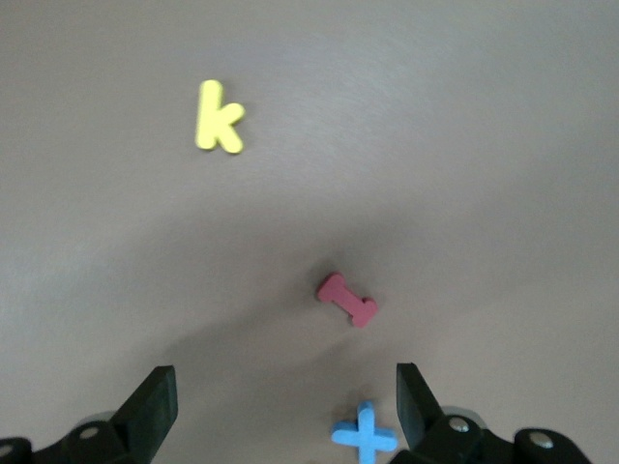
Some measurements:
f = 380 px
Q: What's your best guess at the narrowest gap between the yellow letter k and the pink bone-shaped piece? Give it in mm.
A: Approx. 79 millimeters.
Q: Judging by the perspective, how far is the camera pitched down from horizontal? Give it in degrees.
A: Approx. 81 deg.
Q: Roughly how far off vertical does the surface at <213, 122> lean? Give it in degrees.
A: Approx. 86 deg.
